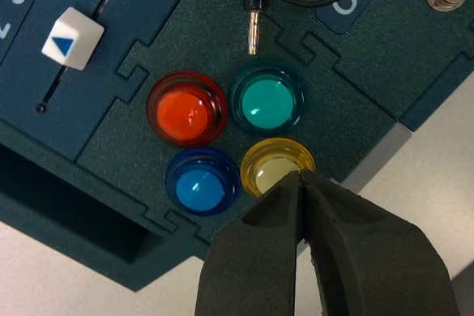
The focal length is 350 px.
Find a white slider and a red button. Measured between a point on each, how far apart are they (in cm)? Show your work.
White slider: at (73, 37), depth ~ 12.2 cm
Red button: at (186, 109), depth ~ 13.8 cm
Gap in the image plane ~ 4.3 cm
Depth gap = 13.8 - 12.2 = 1.6 cm
Straight-line distance = sqrt(gap in the image plane**2 + depth gap**2) = sqrt(4.3**2 + 1.6**2) = 4.6 cm
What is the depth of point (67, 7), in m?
0.131
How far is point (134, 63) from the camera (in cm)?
13.9
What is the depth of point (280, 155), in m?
0.150
